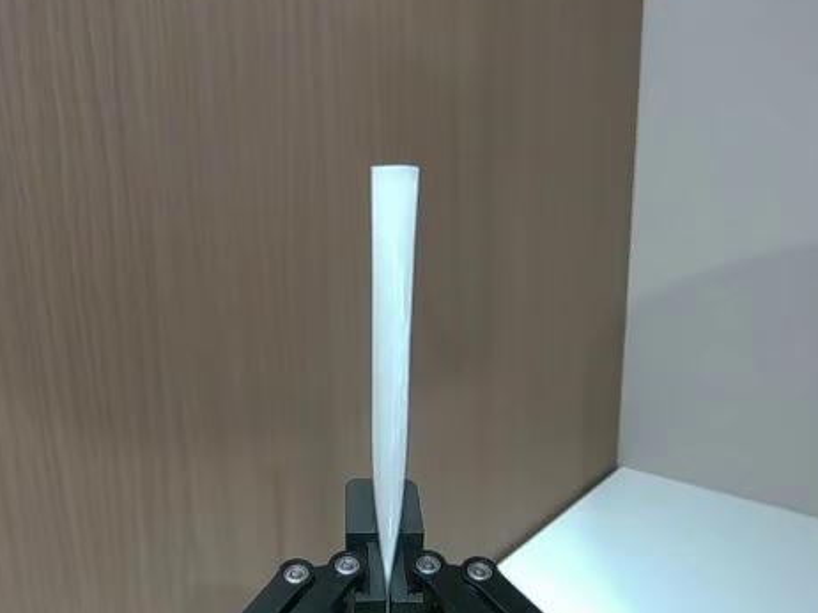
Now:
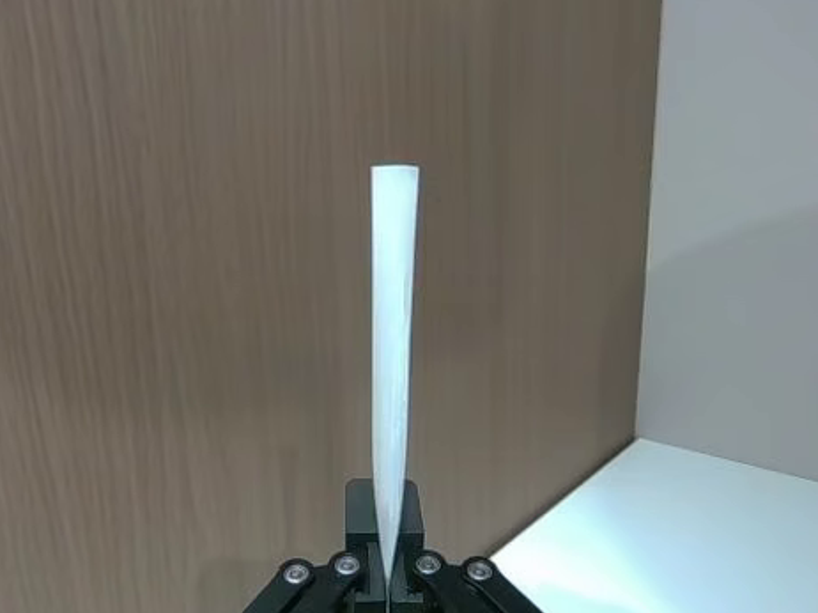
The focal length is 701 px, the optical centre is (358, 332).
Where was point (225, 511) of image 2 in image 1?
[225, 537]
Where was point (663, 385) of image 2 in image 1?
[645, 414]
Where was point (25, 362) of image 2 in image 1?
[44, 398]
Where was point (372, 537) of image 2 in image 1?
on the gripper
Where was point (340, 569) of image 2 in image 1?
on the gripper
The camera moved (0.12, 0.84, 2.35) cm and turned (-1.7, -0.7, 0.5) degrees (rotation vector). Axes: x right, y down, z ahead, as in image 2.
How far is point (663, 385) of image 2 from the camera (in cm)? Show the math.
Match in image 1: (645, 414)
Lens distortion: small
Corrected for the turn = (645, 414) rotated by (1.7, 0.7, -0.5) degrees = (655, 391)
Shift in x = 655 - 663 = -8 px, too small to triangulate
Depth: about 74.2 cm
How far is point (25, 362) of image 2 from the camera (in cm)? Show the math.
Match in image 1: (44, 398)
Lens distortion: small
Corrected for the turn = (44, 398) rotated by (1.7, 0.7, -0.5) degrees = (55, 379)
Shift in x = 55 - 25 = 30 px
Pixels from centre = 55 - 358 = -303 px
Depth = (focal length * move right - pixels from centre * move ahead) / shift = (701 * 0.12 - (-303) * 2.35) / 30 = (84.12 - (-712.05)) / 30 = 796.17 / 30 = 26.5 cm
